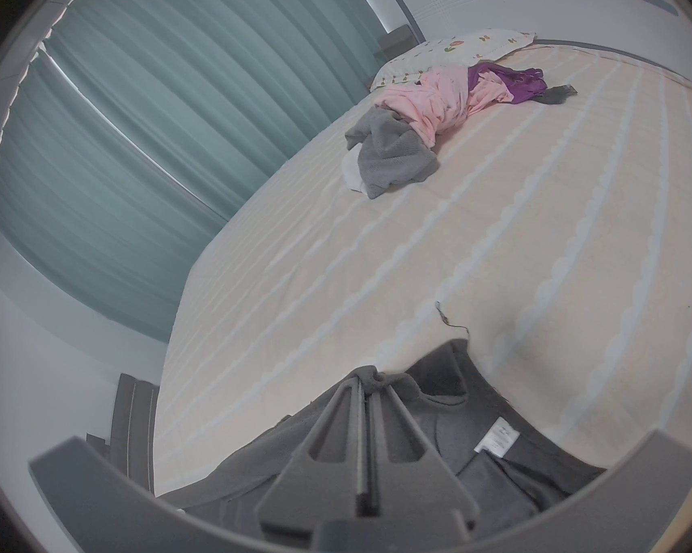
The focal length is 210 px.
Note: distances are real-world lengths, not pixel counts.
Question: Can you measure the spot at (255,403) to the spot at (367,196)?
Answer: 37.9 centimetres.

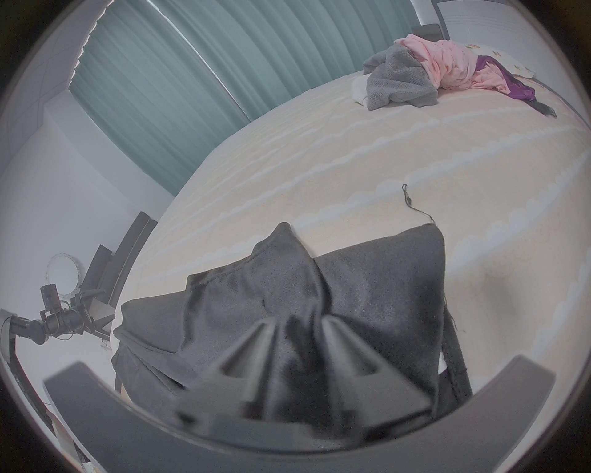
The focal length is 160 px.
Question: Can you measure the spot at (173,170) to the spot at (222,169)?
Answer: 191.5 centimetres.

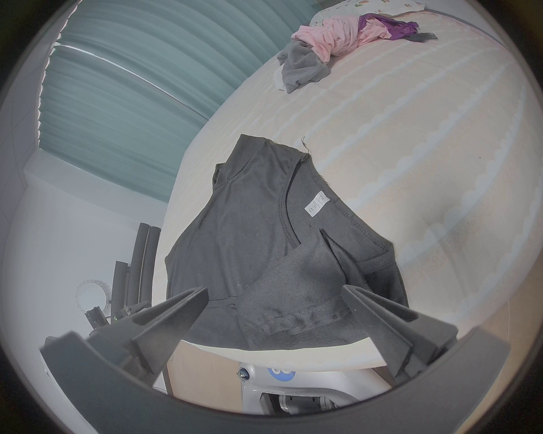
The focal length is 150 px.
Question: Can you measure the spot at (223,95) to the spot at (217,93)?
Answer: 6.4 centimetres.

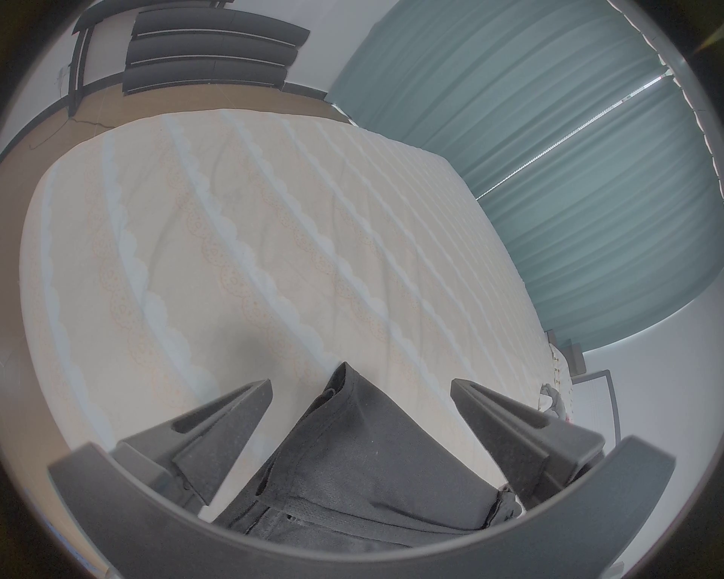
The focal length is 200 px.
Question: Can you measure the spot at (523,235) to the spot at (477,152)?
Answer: 65.9 centimetres.

